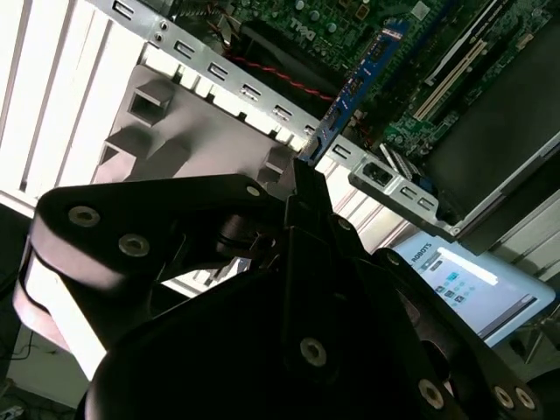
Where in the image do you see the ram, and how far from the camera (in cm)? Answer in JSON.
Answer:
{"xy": [354, 88], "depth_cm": 16.8}

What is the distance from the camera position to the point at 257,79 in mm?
209

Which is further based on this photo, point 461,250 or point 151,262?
point 461,250

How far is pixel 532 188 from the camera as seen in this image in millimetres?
220

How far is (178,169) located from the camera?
1.247ft

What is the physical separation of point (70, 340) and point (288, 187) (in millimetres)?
94

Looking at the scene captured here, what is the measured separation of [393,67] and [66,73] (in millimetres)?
345

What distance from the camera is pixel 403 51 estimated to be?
1.071ft

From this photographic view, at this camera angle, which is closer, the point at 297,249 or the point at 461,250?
the point at 297,249

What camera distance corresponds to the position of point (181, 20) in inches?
8.79

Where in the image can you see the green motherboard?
(437, 80)

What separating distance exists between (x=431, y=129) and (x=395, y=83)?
2.92 inches

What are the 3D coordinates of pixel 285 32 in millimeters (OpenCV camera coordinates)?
(6, -165, 327)

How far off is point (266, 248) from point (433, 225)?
164 mm

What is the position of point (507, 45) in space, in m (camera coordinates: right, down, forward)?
(0.209, -0.149, 0.314)

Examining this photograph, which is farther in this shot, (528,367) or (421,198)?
(528,367)

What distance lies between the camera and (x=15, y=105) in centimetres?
39.6

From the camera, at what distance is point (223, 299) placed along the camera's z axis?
0.076m

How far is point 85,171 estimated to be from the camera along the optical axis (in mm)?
432
